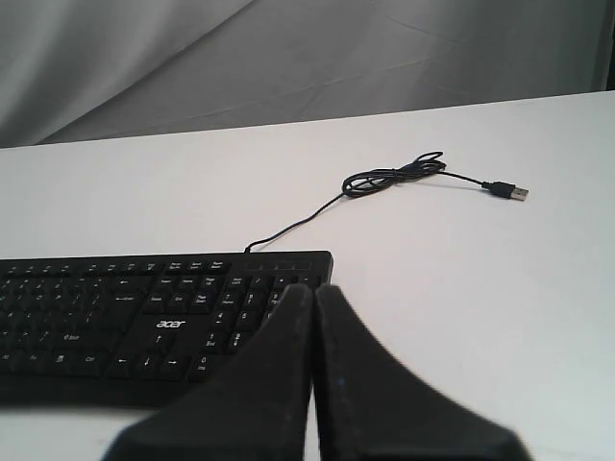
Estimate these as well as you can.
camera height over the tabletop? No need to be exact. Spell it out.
ten inches
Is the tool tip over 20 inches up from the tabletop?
no
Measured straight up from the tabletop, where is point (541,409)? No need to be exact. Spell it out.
zero inches
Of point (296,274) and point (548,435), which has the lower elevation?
point (548,435)
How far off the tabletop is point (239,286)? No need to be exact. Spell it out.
one inch
